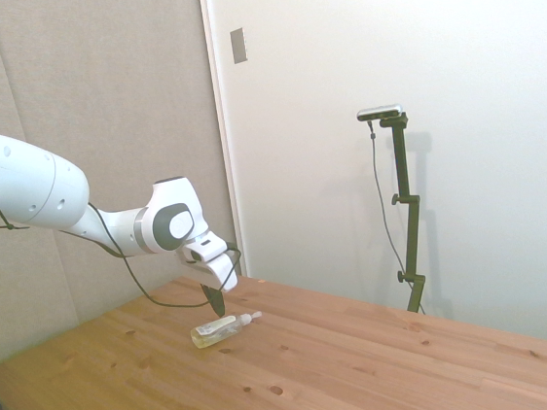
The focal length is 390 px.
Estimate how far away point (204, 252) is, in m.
0.79
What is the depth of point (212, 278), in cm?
82.8
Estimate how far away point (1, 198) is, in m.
0.48
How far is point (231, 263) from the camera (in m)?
0.81
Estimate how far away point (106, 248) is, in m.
0.77
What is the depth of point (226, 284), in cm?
80.4
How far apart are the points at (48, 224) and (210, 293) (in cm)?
42.0
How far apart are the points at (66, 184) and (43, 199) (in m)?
0.04
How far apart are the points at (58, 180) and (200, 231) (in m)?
0.34
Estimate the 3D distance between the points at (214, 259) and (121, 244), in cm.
18.7
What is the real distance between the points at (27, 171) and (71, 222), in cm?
10.7
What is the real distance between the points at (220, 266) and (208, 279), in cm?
6.5
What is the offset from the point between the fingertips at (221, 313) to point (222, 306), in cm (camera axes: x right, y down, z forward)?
0.4, -1.9, -1.3
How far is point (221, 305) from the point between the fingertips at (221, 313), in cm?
2.7
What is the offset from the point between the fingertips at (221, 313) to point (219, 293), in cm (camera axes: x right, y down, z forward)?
-0.2, -5.2, -3.0
